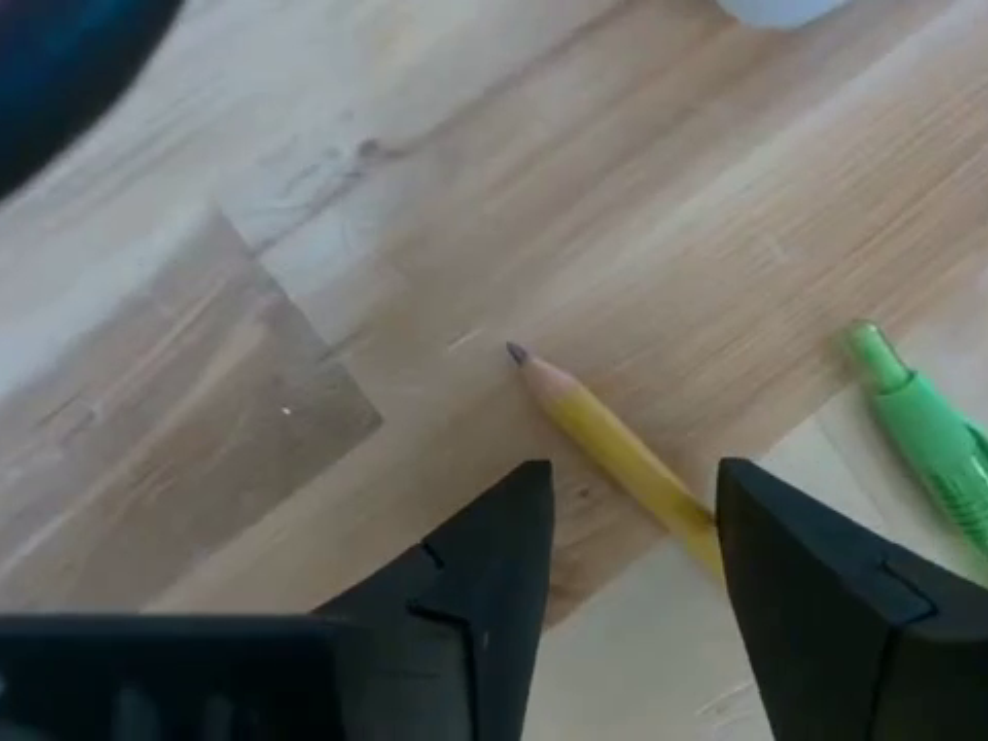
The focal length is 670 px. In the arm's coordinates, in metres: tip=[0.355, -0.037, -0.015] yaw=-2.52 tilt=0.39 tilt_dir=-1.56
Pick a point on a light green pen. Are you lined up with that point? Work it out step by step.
Light green pen: pixel (954, 484)
Going straight down, the gripper lands at: (638, 493)
Gap right in the picture ≈ 0.051 m
Gap up in the picture ≈ 0.001 m
Picture right, in the arm's axes = (cos(yaw), sin(yaw)) = (cos(-2.52), sin(-2.52)) = (-0.813, -0.582)
Picture up, in the arm's axes = (-sin(yaw), cos(yaw)) = (0.582, -0.813)
Move = gap right · picture right + gap up · picture up = 0.051 · (-0.813, -0.582) + 0.001 · (0.582, -0.813) = (-0.041, -0.030) m
New position = tip + move = (0.355, -0.037) + (-0.041, -0.030) = (0.314, -0.067) m
Distance to move = √((-0.041)² + (-0.030)²) = 0.051 m
Lined up (within 0.02 m)? 0.051 ≥ 0.02, so no
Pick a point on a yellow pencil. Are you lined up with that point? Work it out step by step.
Yellow pencil: pixel (604, 445)
Going straight down, the gripper lands at: (638, 493)
Gap right in the picture ≈ -0.008 m
Gap up in the picture ≈ 0.009 m
Picture right, in the arm's axes = (cos(yaw), sin(yaw)) = (cos(-2.52), sin(-2.52)) = (-0.813, -0.582)
Picture up, in the arm's axes = (-sin(yaw), cos(yaw)) = (0.582, -0.813)
Move = gap right · picture right + gap up · picture up = -0.008 · (-0.813, -0.582) + 0.009 · (0.582, -0.813) = (0.012, -0.003) m
New position = tip + move = (0.355, -0.037) + (0.012, -0.003) = (0.367, -0.040) m
Distance to move = √(0.012² + (-0.003)²) = 0.012 m
Lined up (within 0.02 m)? 0.012 < 0.02, so yes
